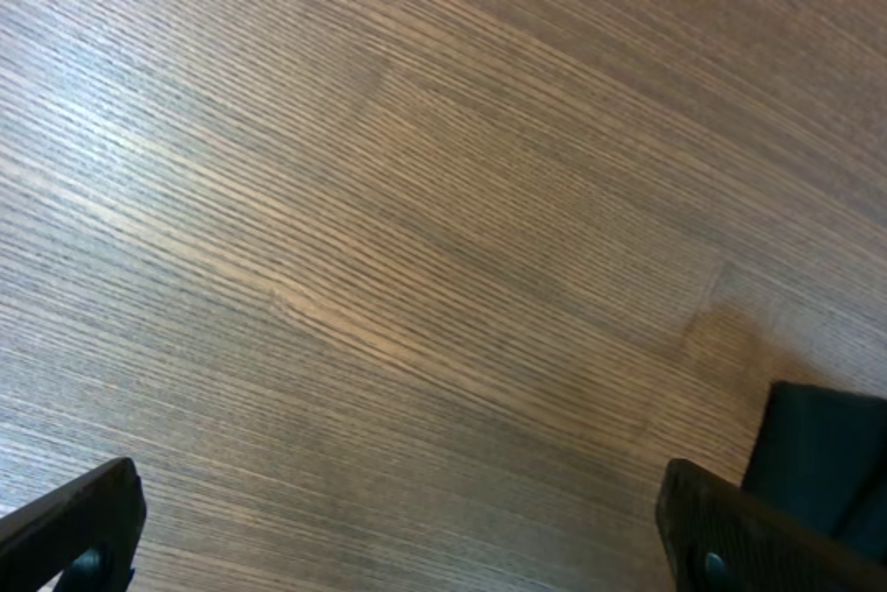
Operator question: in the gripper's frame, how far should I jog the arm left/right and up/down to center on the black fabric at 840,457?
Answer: 8.0 in to the right, then 4.1 in down.
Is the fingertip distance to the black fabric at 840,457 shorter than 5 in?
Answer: No.
